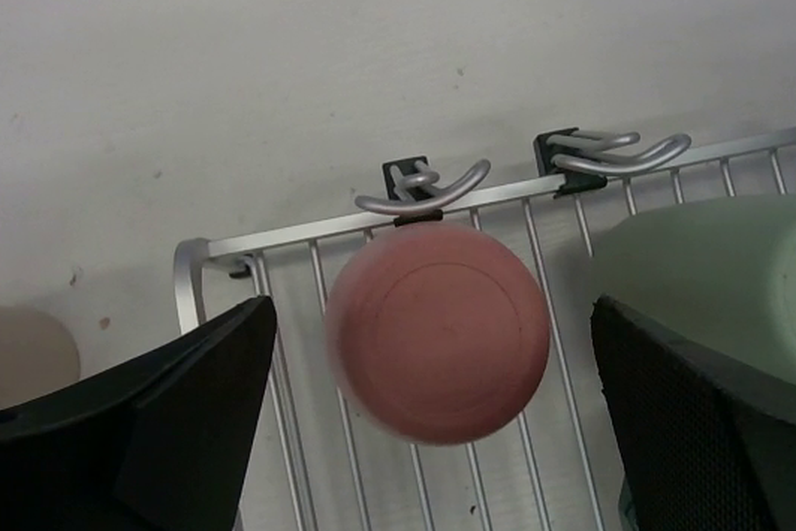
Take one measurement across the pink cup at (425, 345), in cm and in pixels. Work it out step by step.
Actual size: about 5.5 cm
Endpoints: (363, 407), (516, 255)
Apparent size = sqrt((516 - 363)^2 + (407 - 255)^2) = 216 px
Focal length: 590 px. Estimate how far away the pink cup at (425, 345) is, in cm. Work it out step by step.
Depth = focal length * actual size / apparent size = 590 * 5.5 / 216 = 15.0 cm
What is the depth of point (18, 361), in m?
0.232
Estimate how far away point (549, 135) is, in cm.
25.4
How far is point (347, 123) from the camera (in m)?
0.308
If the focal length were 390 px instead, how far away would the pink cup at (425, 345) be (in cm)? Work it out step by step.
Depth = focal length * actual size / apparent size = 390 * 5.5 / 216 = 9.9 cm
